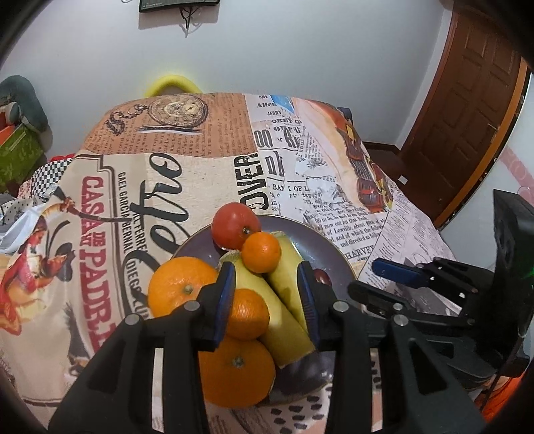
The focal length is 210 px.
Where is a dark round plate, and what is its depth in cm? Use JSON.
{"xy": [308, 374], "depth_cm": 13.6}
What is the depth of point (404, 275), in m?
0.147
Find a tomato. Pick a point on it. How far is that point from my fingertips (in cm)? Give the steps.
Where the fingertips would meet: at (267, 268), depth: about 13.1 cm
Tomato: at (234, 222), depth: about 18.1 cm
Forward = object depth - fingertip depth = 18.1 - 13.1 = 5.0 cm
Right of the fingertips: about -2.9 cm
Down from the fingertips: about -2.9 cm
Distance = sqrt(forward^2 + right^2 + down^2) = sqrt(5.0^2 + (-2.9)^2 + (-2.9)^2) = 6.5 cm
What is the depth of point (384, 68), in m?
1.085
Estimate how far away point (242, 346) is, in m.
0.119
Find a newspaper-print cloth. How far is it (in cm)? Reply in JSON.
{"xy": [151, 177], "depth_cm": 26.9}
